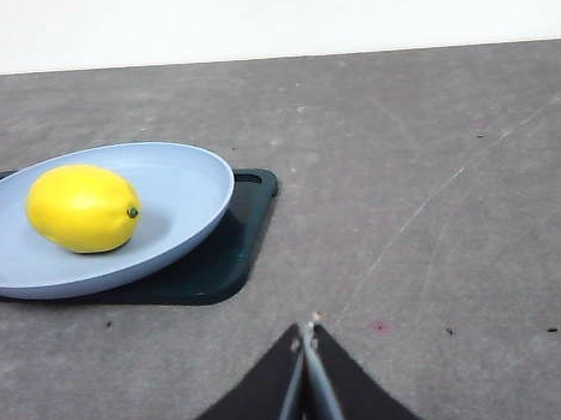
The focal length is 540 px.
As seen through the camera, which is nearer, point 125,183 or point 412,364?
point 412,364

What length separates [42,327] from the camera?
33.0 centimetres

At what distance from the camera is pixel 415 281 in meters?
0.325

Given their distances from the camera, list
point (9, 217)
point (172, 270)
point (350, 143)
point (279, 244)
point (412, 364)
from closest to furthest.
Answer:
point (412, 364) < point (172, 270) < point (279, 244) < point (9, 217) < point (350, 143)

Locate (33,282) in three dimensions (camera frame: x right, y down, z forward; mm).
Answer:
(-158, 46, 354)

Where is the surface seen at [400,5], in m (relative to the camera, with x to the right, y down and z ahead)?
(0.155, -0.265, 0.710)

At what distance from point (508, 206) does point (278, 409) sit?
33.9cm

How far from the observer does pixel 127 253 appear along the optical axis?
37.1 cm

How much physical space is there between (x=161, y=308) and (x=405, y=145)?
0.268 m

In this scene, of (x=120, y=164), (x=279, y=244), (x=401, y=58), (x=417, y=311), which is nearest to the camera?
(x=417, y=311)

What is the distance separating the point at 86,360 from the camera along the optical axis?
30.2 cm

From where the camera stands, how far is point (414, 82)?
62.6cm

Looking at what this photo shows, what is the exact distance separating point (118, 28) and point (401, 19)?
0.386 meters

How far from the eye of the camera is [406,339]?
28.5 centimetres

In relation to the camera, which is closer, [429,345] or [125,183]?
[429,345]

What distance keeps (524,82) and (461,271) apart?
0.347 m

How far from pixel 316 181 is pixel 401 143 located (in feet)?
0.317

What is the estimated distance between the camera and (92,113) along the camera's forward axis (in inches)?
25.45

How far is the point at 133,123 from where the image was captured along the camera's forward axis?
24.00 inches

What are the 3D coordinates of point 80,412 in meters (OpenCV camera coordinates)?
(-0.099, 0.100, 0.271)

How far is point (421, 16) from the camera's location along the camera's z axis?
2.342 feet

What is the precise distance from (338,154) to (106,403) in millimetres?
295

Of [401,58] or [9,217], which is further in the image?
[401,58]
